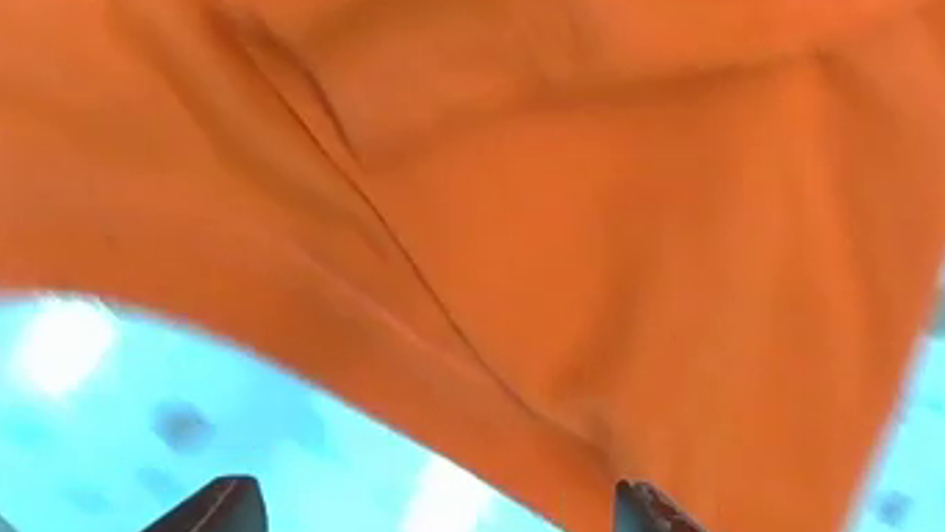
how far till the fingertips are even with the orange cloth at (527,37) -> Looks like 11.5 cm.
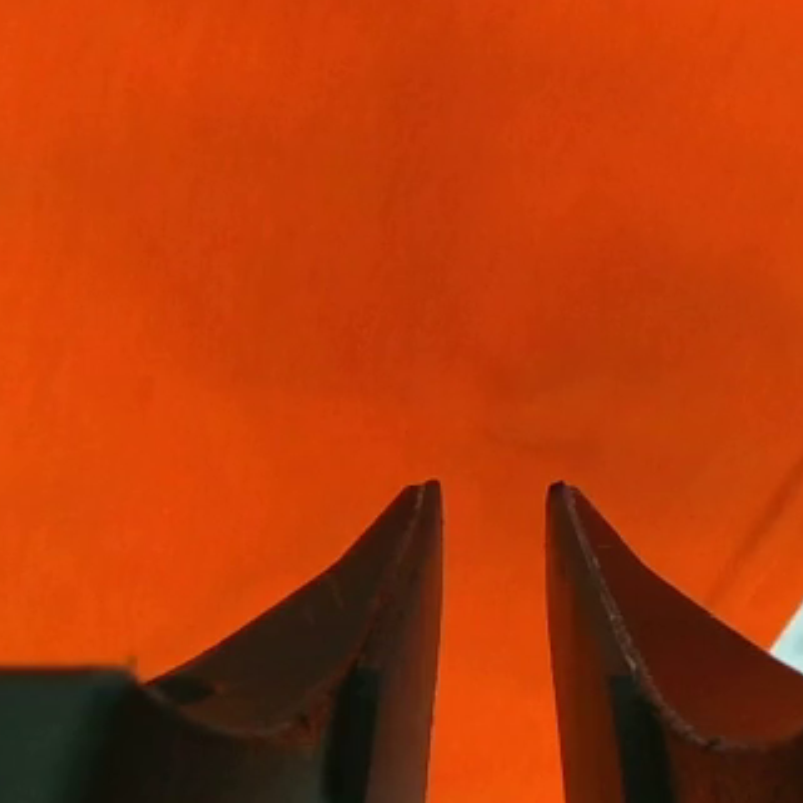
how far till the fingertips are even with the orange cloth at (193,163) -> Looks like 3.5 cm.
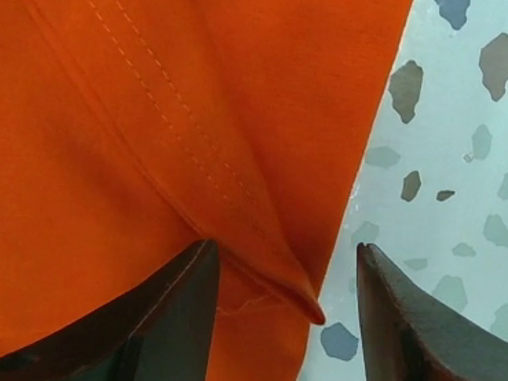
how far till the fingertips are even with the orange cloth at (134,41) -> Looks like 3.7 cm.
